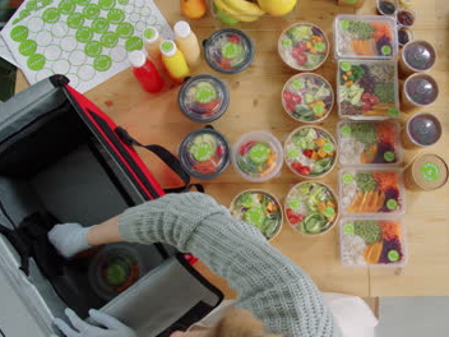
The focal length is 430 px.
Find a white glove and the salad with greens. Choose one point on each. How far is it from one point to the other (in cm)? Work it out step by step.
White glove: pixel (69, 239), depth ≈ 114.4 cm
Salad with greens: pixel (311, 208), depth ≈ 117.9 cm
Offset across the image ≈ 65.0 cm
Depth offset = 117.9 - 114.4 = 3.5 cm
Straight-line distance = √(offset across the image² + depth offset²) = √(65.0² + 3.5²) = 65.1 cm
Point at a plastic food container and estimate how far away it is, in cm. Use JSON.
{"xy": [373, 243], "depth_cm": 118.5}
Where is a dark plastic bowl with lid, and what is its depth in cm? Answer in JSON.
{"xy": [204, 153], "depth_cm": 117.2}
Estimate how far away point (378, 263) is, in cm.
117.0
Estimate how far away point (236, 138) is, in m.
1.23
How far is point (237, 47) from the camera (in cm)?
125.3
